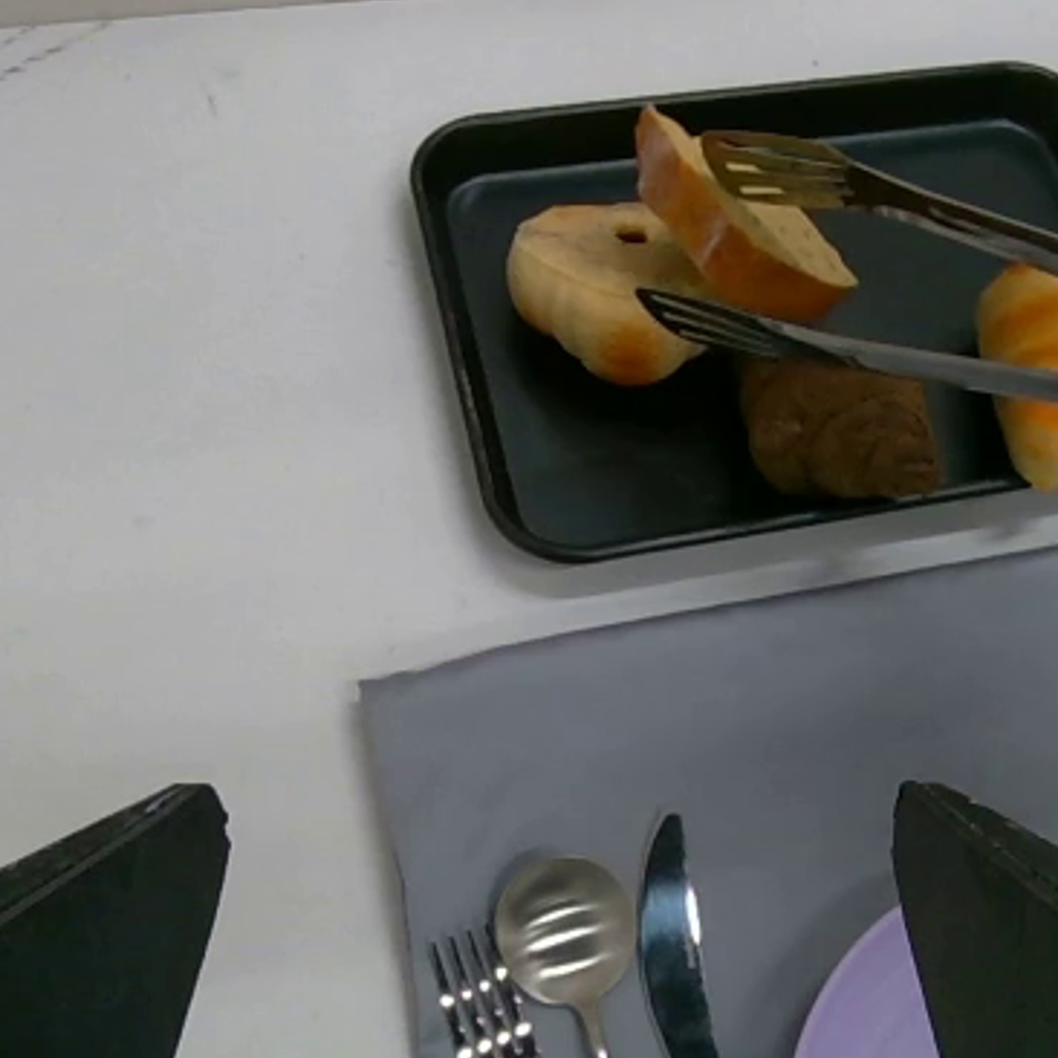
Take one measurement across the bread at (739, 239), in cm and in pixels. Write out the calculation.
Actual size ≈ 8.9 cm
Edge pixels: (640, 169), (830, 305)
Size in pixels = √((830 − 640)² + (305 − 169)²) = 234 px
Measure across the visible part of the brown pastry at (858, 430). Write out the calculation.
Actual size ≈ 6.9 cm
Edge pixels: (747, 430), (932, 430)
Size in pixels = 932 − 747 = 185 px
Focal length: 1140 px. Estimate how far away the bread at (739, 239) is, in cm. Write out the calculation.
Depth = focal length × actual size ÷ size in pixels = 1140 × 8.9 ÷ 234 = 43.4 cm
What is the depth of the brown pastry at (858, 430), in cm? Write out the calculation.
Depth = focal length × actual size ÷ size in pixels = 1140 × 6.9 ÷ 185 = 42.5 cm
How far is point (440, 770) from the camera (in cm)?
40.8
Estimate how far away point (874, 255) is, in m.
0.53
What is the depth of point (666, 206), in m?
0.42
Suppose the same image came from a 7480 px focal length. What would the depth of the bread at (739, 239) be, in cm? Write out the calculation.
Depth = focal length × actual size ÷ size in pixels = 7480 × 8.9 ÷ 234 = 284.5 cm
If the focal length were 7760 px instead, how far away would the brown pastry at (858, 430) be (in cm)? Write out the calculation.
Depth = focal length × actual size ÷ size in pixels = 7760 × 6.9 ÷ 185 = 289.4 cm
